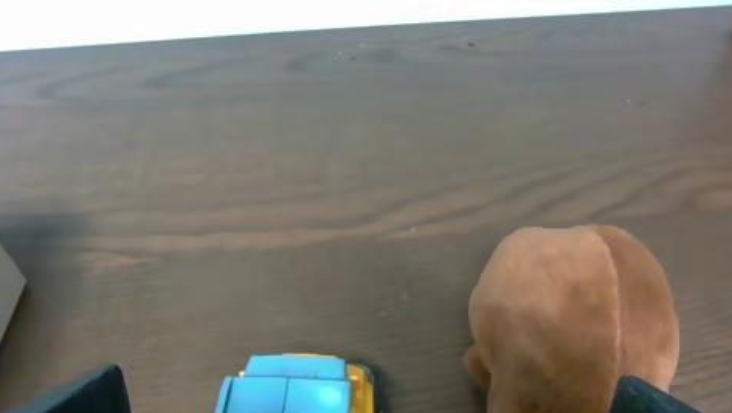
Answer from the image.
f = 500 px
Q1. Is the surface at (284,188) nearer to the camera than the surface at (605,264), or the other way round?
A1. the surface at (605,264)

Q2. Is the surface at (526,385) nearer to the camera than the surface at (143,283), or the other way round?
A2. the surface at (526,385)

Q3. Is the surface at (444,283) nearer to the camera than the brown plush at (579,345), or the other way round?
A3. the brown plush at (579,345)

Q4. Is the surface at (604,301) nearer to the camera than the surface at (129,283), or the other way round?
A4. the surface at (604,301)

Q5. Give an estimate of the distance between the brown plush at (579,345) and the surface at (284,188).
A5. 24.0 cm

Q6. How far is it from the surface at (143,283) over to the surface at (129,283)?
A6. 0.9 cm

Q7. how far is it the surface at (444,283) to the surface at (604,301)
A7. 12.4 cm

Q8. How much distance lies between the surface at (526,385) and the surface at (605,264), point to point?
A8. 5.5 cm

